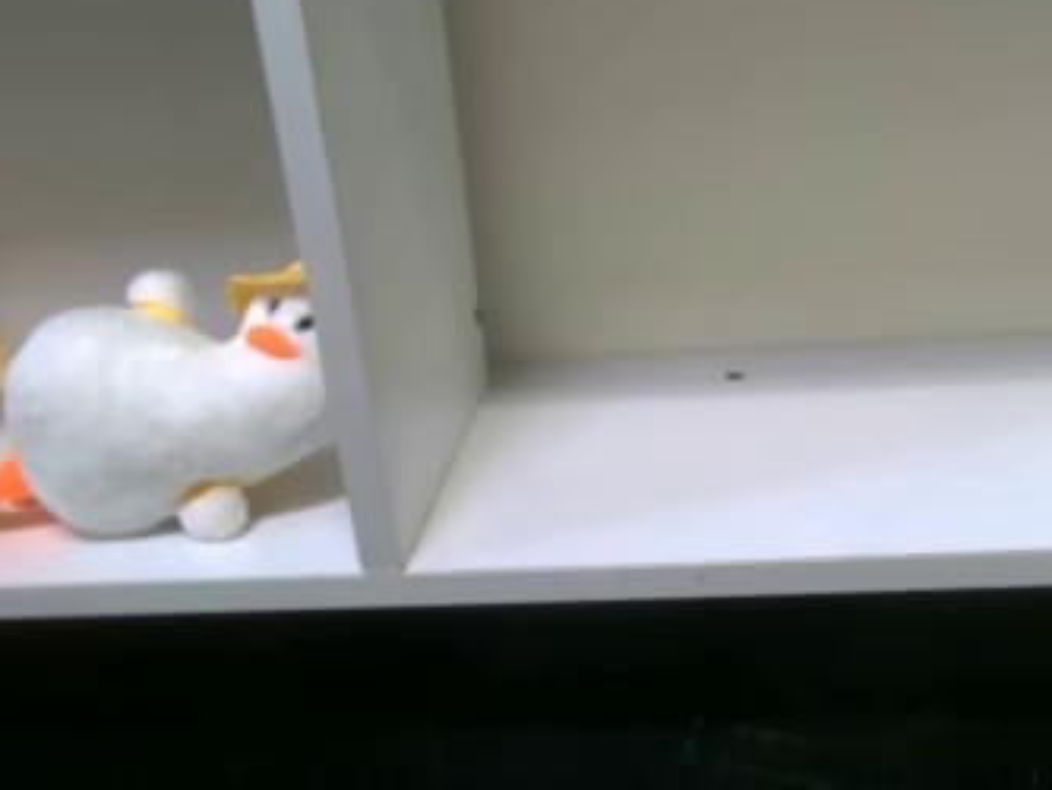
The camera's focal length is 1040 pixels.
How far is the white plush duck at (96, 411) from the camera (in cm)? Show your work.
Actual size ≈ 7.6 cm
Opposite edges: (89, 306), (105, 533)
Apparent size = √((105 − 89)² + (533 − 306)²) = 228 px
Distance = focal length × actual size / apparent size = 1040 × 7.6 / 228 = 34.7 cm
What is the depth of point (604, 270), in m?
0.470
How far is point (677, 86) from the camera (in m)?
0.432
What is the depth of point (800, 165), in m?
0.448
